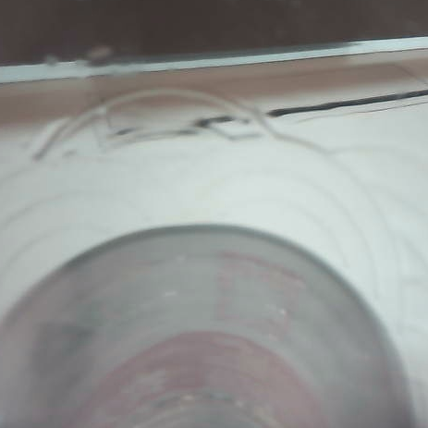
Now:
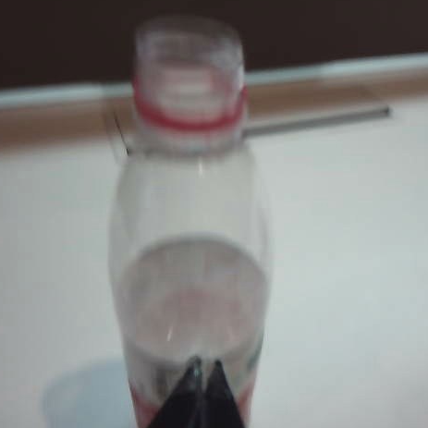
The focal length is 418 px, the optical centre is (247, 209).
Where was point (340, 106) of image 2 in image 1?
[371, 84]
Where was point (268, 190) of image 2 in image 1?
[294, 179]
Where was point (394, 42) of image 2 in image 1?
out of view
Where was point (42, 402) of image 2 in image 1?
out of view
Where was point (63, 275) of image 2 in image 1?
[7, 297]
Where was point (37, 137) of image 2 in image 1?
out of view
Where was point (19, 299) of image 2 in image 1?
out of view
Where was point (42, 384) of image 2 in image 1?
out of view
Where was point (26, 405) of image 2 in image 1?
out of view
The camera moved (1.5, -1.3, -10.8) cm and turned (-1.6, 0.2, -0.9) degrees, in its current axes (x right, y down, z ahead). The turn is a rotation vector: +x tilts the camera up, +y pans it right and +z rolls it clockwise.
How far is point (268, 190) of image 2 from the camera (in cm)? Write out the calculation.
In image 1: (294, 179)
Lens distortion: small
Without the rotation = (294, 179) rotated by (1.6, -0.2, 0.9) degrees = (293, 168)
Parallax in x = 293 - 268 = 25 px
Pixels from centre = 293 - 247 = 46 px
Depth = (focal length * move right - pixels from centre * move ahead) / parallax = (418 * 1.5 - 46 * (-10.8)) / 25 = (627 - (-496.8)) / 25 = 1123.8 / 25 = 45.0 cm
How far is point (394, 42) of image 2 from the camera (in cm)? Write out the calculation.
In image 1: out of view, so can't triangulate
Depth: about 67.5 cm
